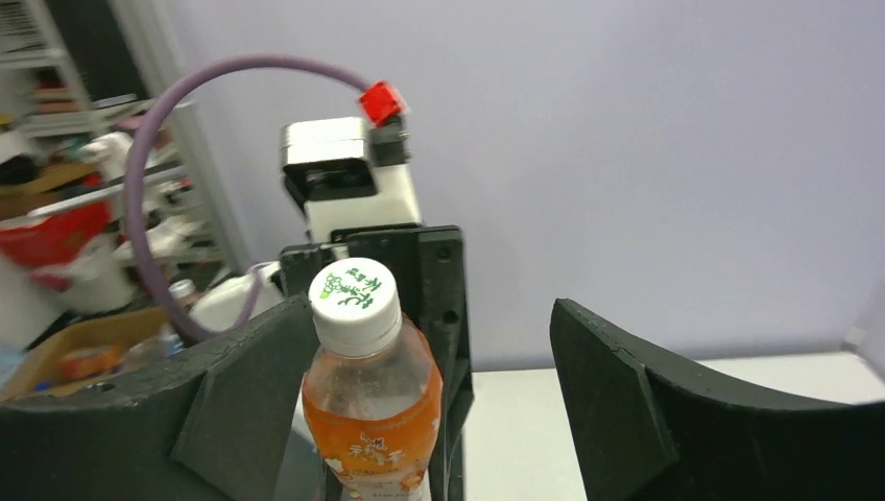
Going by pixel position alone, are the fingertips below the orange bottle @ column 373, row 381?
No.
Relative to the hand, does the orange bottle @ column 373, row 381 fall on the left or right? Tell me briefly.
Left, as far as I can tell.
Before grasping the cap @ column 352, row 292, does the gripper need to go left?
yes
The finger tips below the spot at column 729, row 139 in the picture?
Yes.
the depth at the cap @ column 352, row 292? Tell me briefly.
It's about 15.3 cm away.
